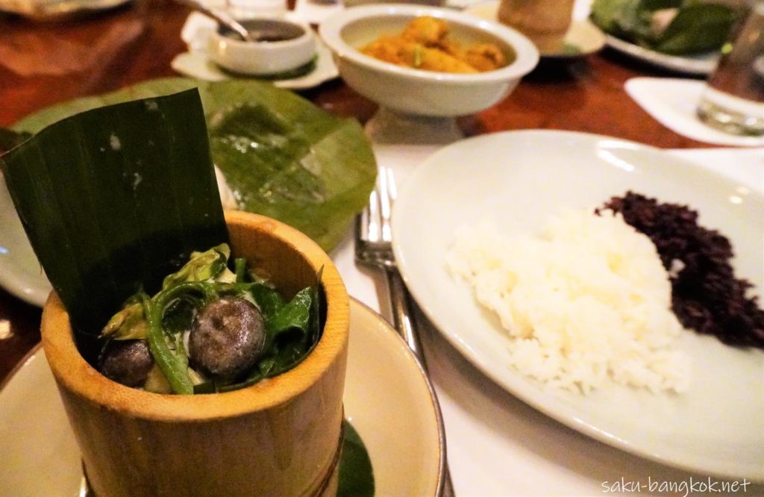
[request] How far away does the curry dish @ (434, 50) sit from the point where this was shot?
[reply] 51.1 centimeters
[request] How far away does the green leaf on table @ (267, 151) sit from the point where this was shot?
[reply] 46.6 centimeters
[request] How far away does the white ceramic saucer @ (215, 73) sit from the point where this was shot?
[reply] 56.2 centimeters
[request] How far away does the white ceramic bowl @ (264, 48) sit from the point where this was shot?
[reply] 54.0 centimeters
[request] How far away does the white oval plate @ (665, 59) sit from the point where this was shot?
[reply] 69.3 centimeters
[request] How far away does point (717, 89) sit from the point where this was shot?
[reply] 60.9 centimeters
